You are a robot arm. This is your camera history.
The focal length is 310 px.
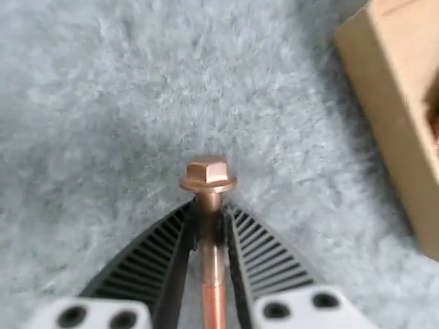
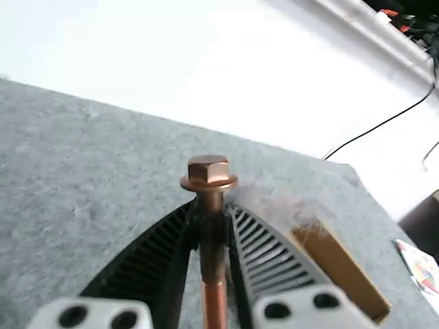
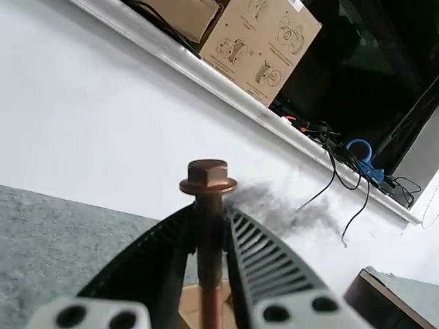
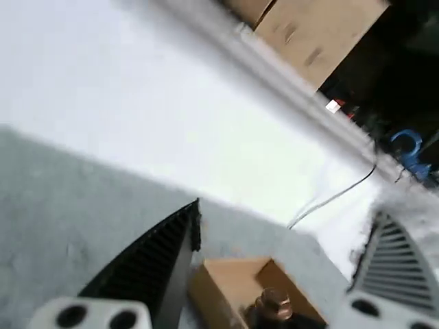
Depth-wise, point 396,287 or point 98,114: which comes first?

It looks like point 396,287 is nearer.

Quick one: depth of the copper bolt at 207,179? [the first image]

Close to 4.6 inches.

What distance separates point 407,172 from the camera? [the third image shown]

The depth is 40.2 inches.

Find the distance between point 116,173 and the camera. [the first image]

6.7 inches or so.

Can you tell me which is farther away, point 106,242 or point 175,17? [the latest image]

Point 175,17, it's more distant.

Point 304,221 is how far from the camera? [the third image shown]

Maybe 30.1 inches.

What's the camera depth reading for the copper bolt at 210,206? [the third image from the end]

The copper bolt at 210,206 sits about 4.5 inches away.

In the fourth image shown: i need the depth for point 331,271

It's 24.0 inches away.

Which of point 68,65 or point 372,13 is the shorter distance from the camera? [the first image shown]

Point 372,13, it seems.

